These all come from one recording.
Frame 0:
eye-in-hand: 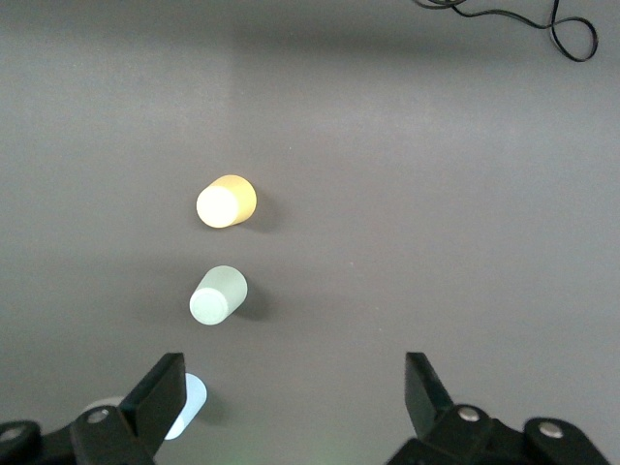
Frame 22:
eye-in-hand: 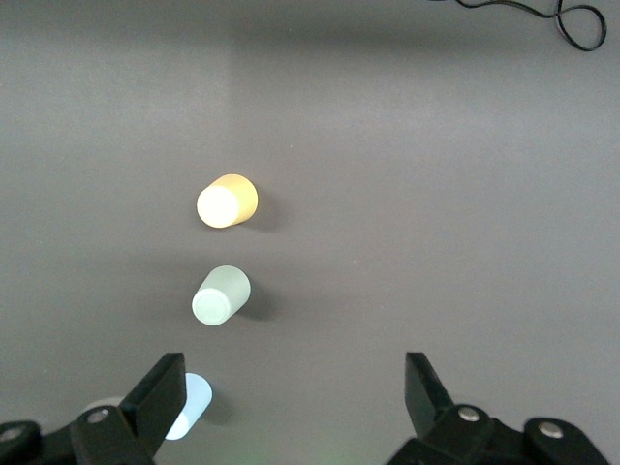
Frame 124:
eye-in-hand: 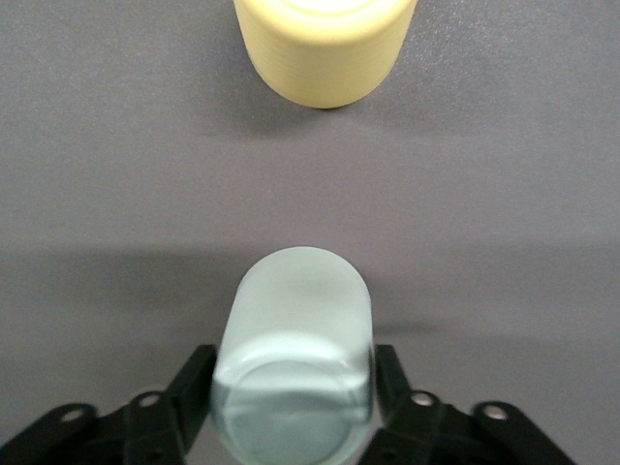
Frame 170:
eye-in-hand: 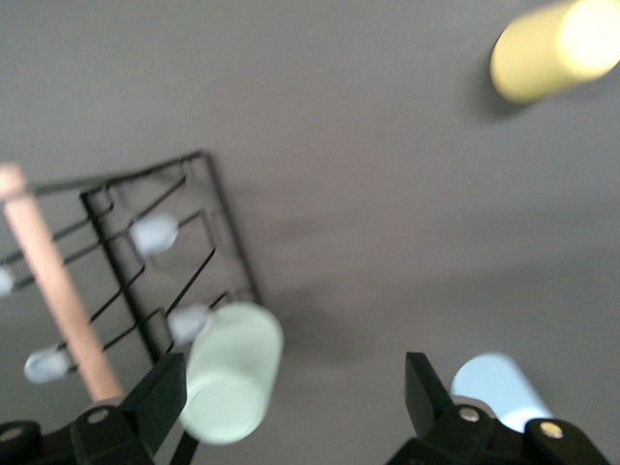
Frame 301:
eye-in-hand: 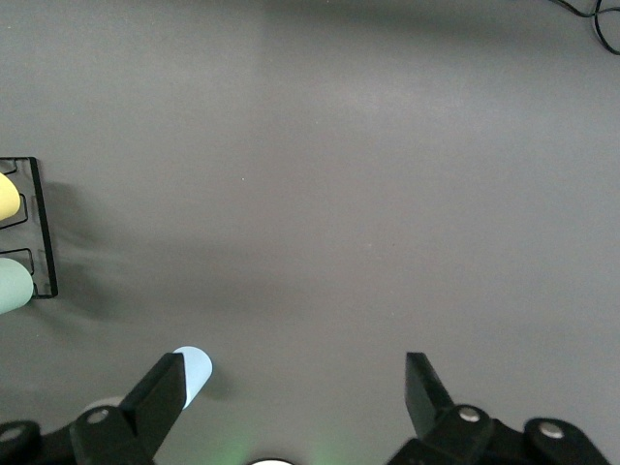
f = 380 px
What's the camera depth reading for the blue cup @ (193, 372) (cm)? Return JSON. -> {"answer_cm": 59.4}
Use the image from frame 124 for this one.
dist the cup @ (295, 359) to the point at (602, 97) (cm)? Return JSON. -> {"answer_cm": 19.4}
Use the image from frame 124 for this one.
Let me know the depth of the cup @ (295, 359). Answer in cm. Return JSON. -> {"answer_cm": 12.4}
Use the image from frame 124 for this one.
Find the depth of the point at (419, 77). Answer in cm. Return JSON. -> {"answer_cm": 18.2}
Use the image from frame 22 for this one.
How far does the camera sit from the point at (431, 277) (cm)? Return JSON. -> {"answer_cm": 59.0}
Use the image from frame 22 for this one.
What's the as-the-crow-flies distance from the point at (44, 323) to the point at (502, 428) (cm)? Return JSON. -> {"answer_cm": 75.3}
